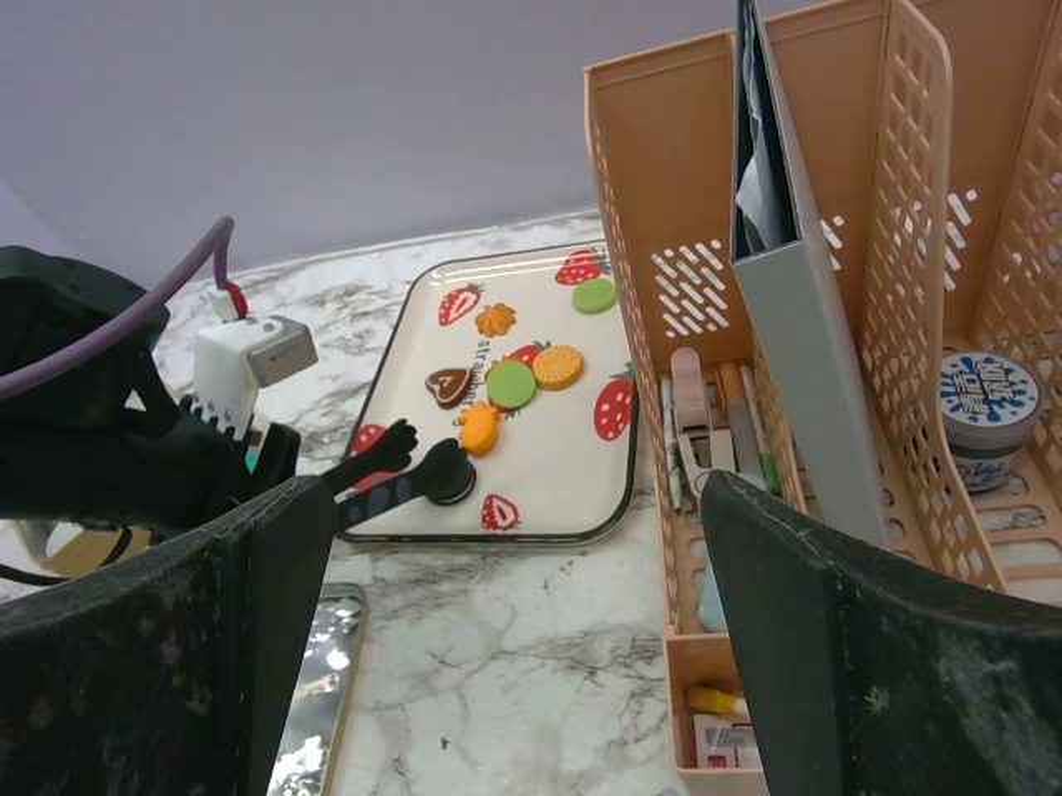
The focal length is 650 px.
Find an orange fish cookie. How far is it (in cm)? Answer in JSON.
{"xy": [558, 365], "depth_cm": 59.2}
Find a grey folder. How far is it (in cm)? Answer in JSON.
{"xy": [784, 269], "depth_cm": 17.8}
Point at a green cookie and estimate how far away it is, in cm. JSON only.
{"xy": [510, 382], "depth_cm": 59.5}
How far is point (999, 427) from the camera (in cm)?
37.1
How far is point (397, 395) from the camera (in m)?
0.642
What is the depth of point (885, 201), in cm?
38.1
